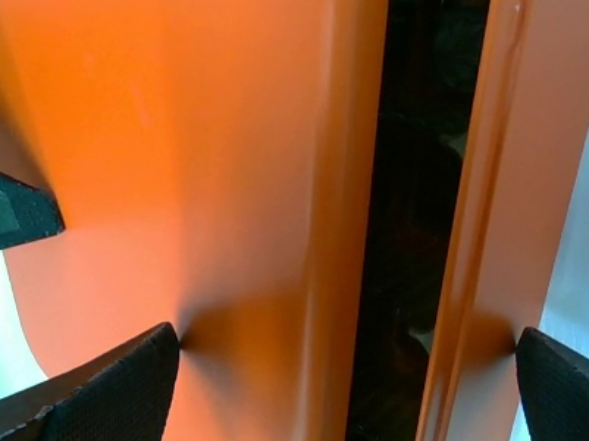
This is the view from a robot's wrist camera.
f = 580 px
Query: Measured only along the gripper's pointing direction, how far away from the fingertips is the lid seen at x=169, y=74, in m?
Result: 0.029 m.
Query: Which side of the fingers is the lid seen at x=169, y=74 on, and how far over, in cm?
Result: 3.7 cm to the left.
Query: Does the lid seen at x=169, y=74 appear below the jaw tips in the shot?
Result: No.
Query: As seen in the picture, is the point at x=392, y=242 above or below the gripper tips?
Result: Above.
